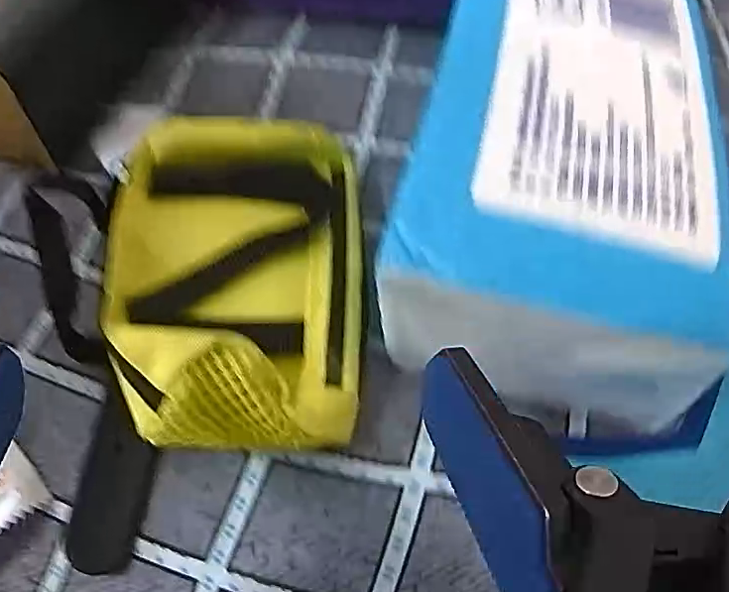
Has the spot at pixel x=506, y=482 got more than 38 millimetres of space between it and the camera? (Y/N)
Y
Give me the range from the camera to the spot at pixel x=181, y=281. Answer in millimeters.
around 171 millimetres
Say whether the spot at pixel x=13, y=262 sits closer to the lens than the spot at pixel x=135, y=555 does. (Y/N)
N
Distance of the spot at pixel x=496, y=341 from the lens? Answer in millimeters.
around 146 millimetres
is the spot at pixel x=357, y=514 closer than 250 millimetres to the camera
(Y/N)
Y
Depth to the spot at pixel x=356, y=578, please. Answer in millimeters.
around 148 millimetres
